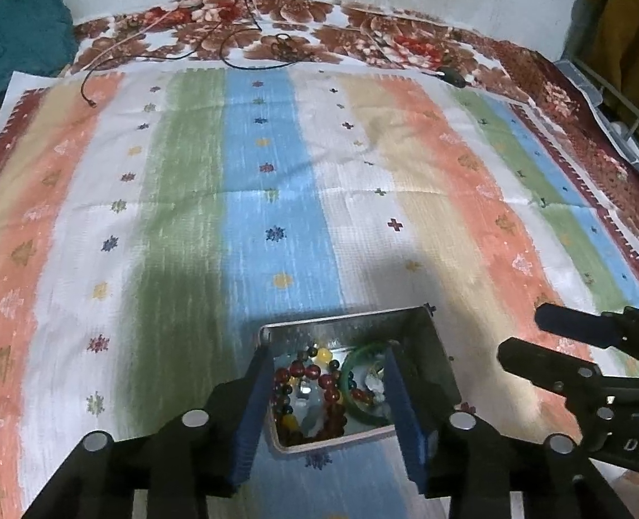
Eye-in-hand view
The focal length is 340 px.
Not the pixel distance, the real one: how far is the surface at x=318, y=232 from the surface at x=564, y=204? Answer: 0.511 m
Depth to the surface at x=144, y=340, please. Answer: 0.276 m
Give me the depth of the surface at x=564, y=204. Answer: 0.543 m
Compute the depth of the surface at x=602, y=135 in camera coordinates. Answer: 0.815 m
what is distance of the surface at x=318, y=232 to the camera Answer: 0.387 m
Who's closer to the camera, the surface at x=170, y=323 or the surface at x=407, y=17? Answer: the surface at x=170, y=323
